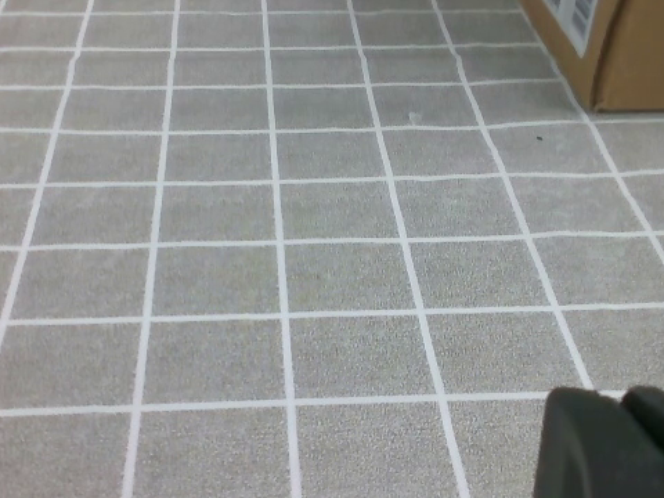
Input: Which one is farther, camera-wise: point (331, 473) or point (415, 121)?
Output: Point (415, 121)
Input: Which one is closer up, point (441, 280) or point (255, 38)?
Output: Point (441, 280)
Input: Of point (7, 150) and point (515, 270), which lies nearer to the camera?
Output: Point (515, 270)
